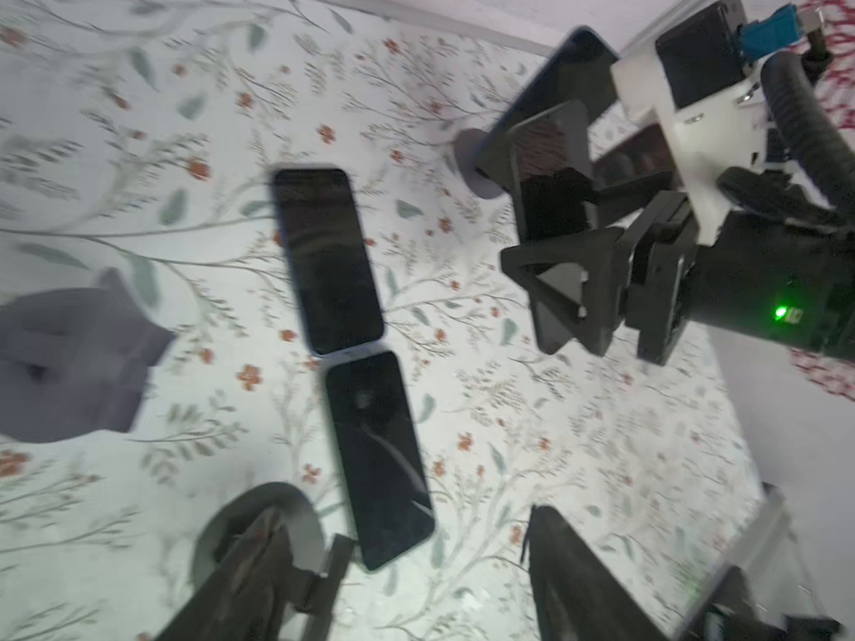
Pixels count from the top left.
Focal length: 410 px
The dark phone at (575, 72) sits 0.361 meters from the gripper's fingertips.
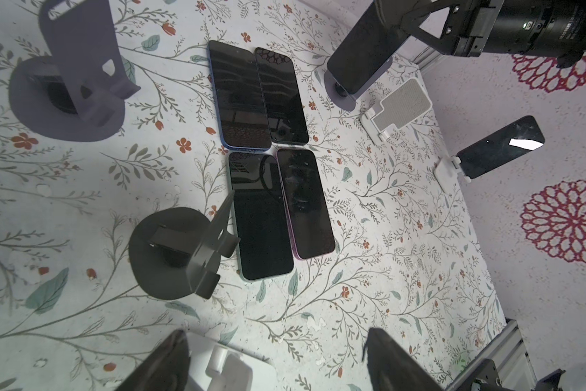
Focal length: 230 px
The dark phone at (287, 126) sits 0.307 meters from the gripper's fingertips.
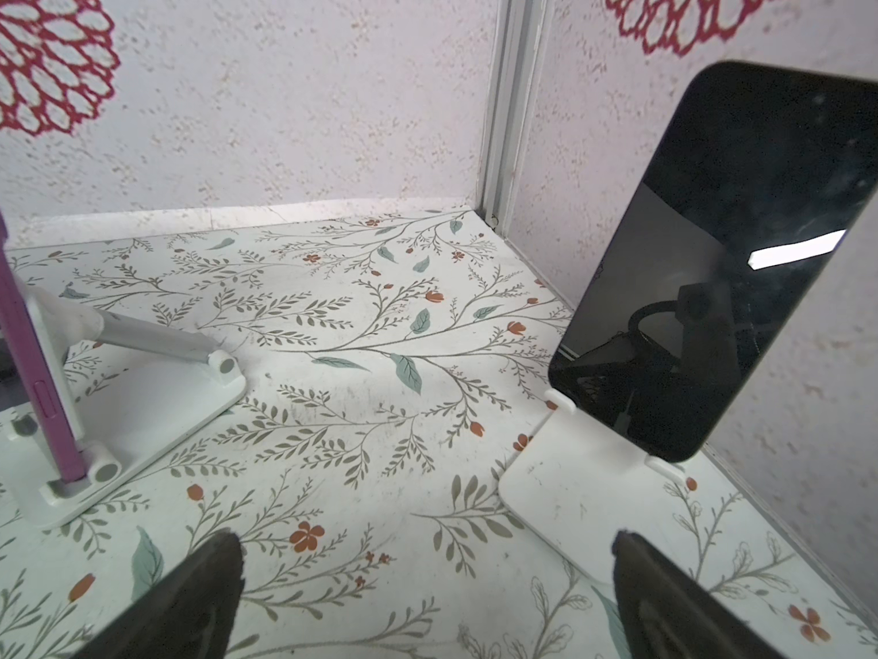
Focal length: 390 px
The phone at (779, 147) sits 0.179 meters from the gripper's fingertips.
